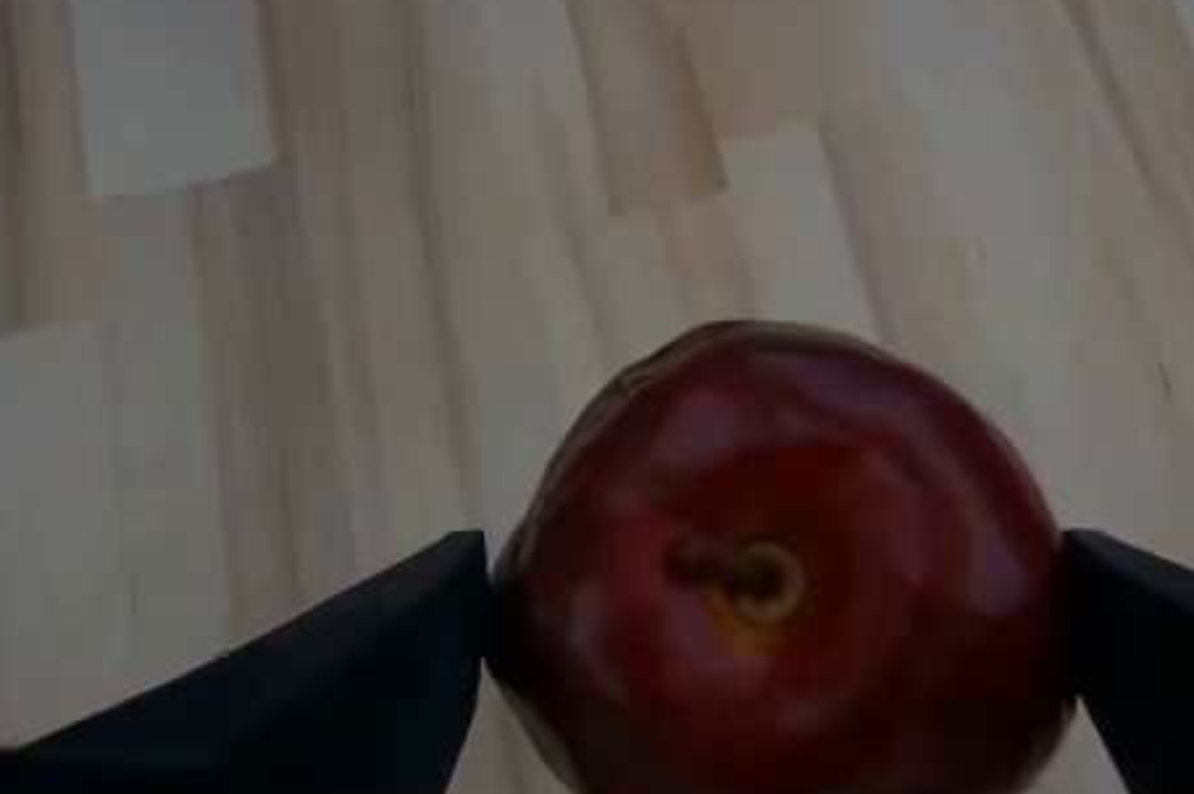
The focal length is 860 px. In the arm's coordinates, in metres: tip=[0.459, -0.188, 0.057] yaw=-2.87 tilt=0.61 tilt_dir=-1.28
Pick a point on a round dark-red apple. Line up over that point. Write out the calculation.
Round dark-red apple: at (782, 653)
Spot straight below the gripper: (784, 565)
Error right in the picture: about -0.003 m
Error up in the picture: about -0.011 m
Picture right, in the arm's axes = (cos(yaw), sin(yaw)) = (cos(-2.87), sin(-2.87)) = (-0.963, -0.268)
Picture up, in the arm's axes = (-sin(yaw), cos(yaw)) = (0.268, -0.963)
Move = error right * picture right + error up * picture up = -0.003 * (-0.963, -0.268) + (-0.011) * (0.268, -0.963) = (0.000, 0.011) m
Goal = tip + move = (0.459, -0.188) + (0.000, 0.011) = (0.459, -0.177) m
Length of the move = sqrt(0.000^2 + 0.011^2) = 0.011 m
Lined up before the move (within 0.02 m)? 0.011 < 0.02, so yes
